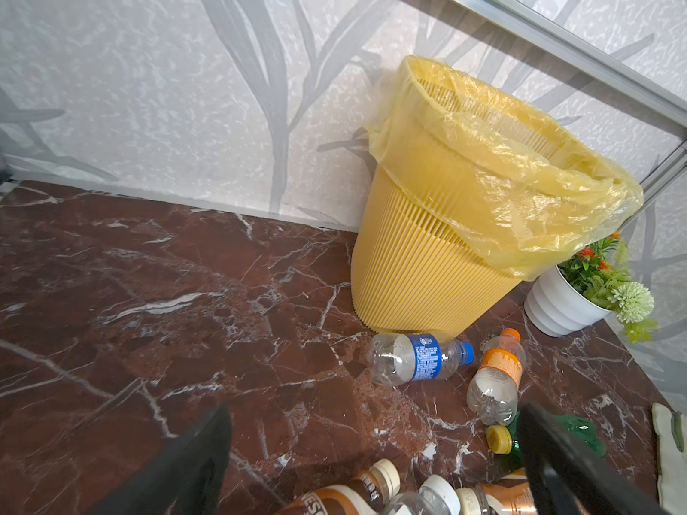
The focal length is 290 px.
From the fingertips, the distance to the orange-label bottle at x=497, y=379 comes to 35.3 cm.
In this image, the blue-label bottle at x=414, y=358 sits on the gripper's right.
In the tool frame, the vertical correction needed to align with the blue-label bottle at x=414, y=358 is 18.6 cm down.
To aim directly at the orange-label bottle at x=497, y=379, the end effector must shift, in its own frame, down.
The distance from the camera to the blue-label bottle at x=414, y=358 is 36.7 cm.
